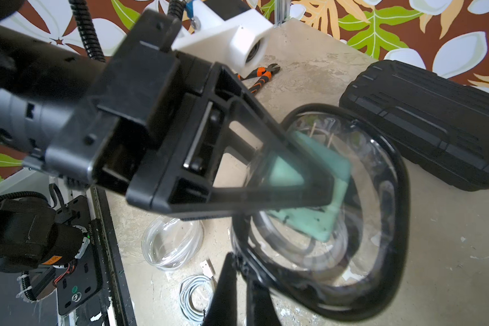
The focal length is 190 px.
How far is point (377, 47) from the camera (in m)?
0.47
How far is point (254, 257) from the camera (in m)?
0.09
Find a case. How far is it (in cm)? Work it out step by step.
Pixel: (444, 121)
Opposite edges: (414, 162), (449, 80)
Span in the image = √((449 - 414)² + (162 - 80)²) = 89 px
Real span ≈ 14.4 cm
Distance from the camera = focal length × real span / span in the image = 190 × 14.4 / 89 = 30.7 cm
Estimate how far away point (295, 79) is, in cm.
48.9
